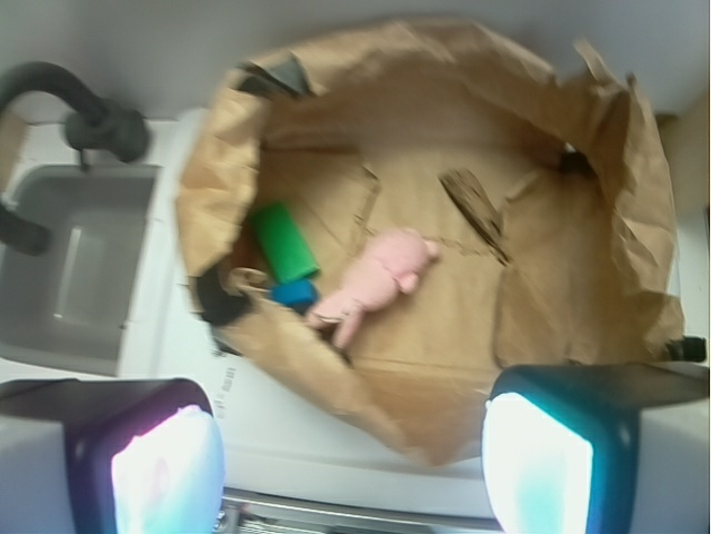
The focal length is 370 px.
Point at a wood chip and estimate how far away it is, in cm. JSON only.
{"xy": [476, 208], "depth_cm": 26.5}
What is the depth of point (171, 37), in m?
0.24
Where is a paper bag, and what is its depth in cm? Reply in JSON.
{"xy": [622, 167], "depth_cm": 17.5}
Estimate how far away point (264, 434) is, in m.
0.26
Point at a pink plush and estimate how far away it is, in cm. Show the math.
Location: (379, 278)
Edges: (334, 331), (419, 235)
Size in pixels = √((419 - 334)² + (331 - 235)²) = 128 px
Physical size ≈ 8.6 cm
Distance from the camera = focal length × physical size / size in pixels = 370 × 8.6 / 128 = 24.9 cm
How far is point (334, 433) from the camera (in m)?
0.25
